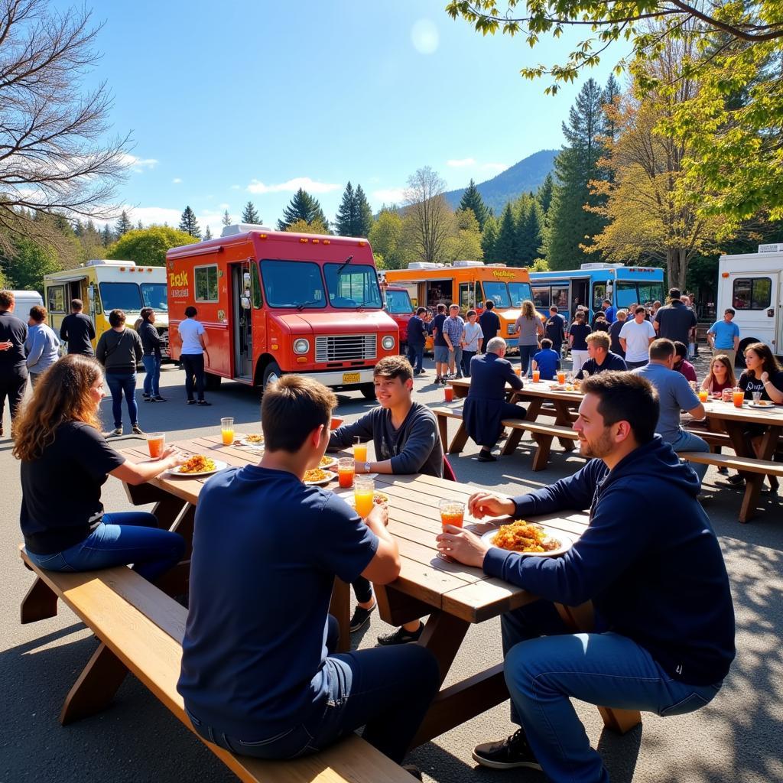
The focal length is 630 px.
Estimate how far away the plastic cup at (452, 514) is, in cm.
283.8
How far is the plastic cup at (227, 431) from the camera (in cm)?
486.7
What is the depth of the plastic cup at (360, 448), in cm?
401.6
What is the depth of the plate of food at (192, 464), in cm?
403.1
